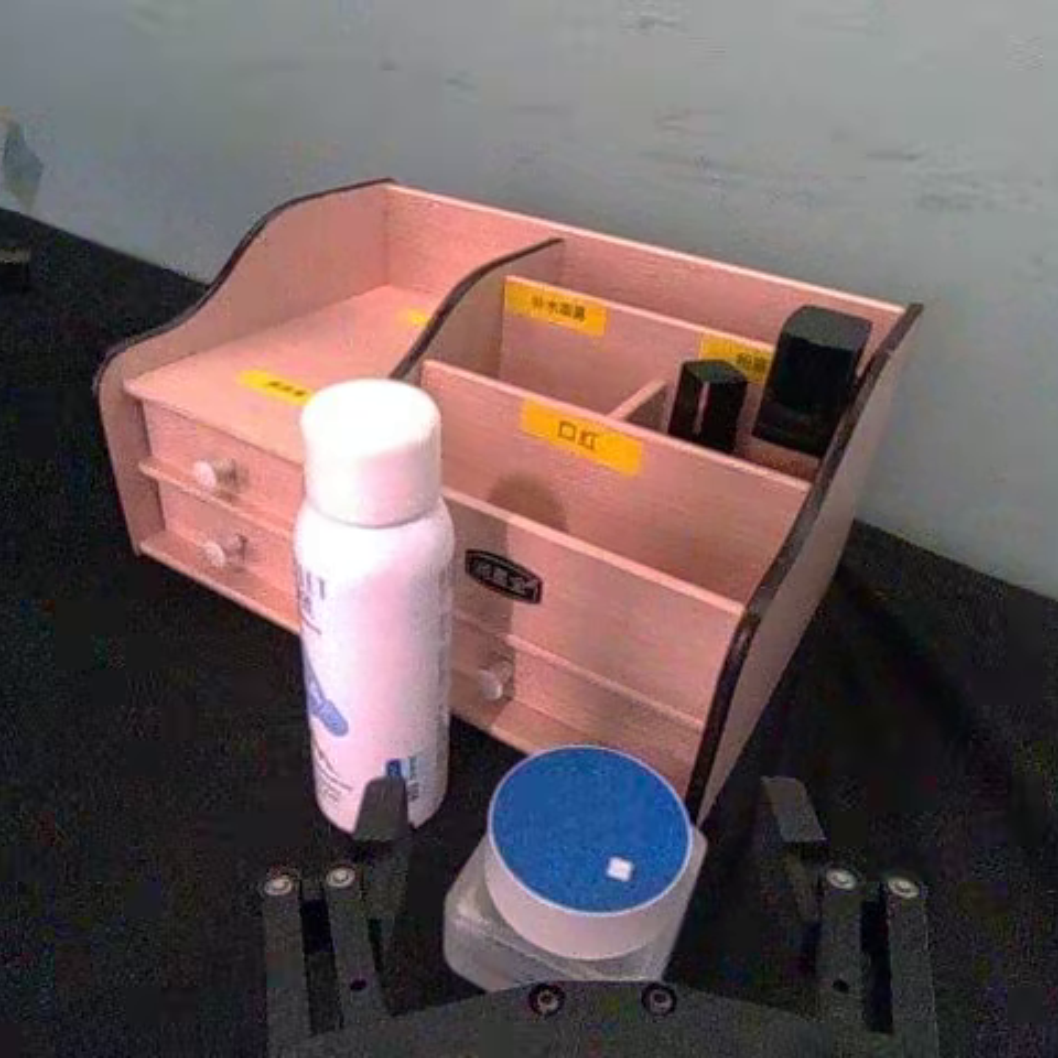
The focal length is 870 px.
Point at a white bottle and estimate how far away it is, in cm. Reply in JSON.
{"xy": [375, 598], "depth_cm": 22.9}
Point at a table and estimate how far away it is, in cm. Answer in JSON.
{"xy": [45, 730], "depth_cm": 31.2}
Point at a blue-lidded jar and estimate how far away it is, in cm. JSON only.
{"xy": [571, 856], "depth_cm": 21.3}
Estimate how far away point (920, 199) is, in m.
0.396
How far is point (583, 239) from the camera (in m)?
0.410
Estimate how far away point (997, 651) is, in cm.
37.8
